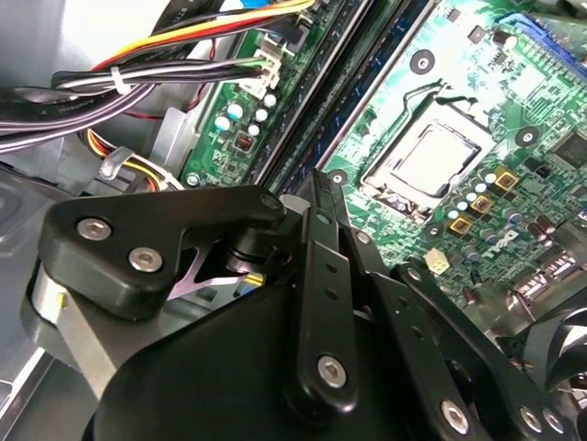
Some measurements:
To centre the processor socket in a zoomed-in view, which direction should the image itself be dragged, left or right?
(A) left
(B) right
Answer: A
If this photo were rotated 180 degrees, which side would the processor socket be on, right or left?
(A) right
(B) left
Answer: B
